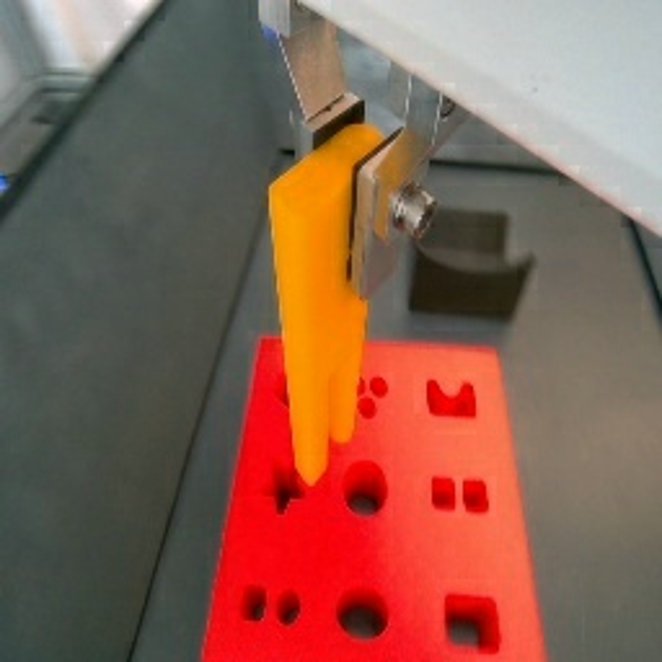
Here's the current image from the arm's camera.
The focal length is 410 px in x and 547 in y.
(1) Give the 3D distance separating pixel (510, 492) and pixel (174, 53). Report lengths in inches. Number only.
Solution: 20.8
(2) What is the Euclidean distance between pixel (120, 557) and pixel (508, 451)? Report lengths in inches. Number only.
Solution: 12.9
(3) Measure how far pixel (508, 342) and pixel (350, 283) are from each other. Report lengths in inches. Number only.
Solution: 14.3
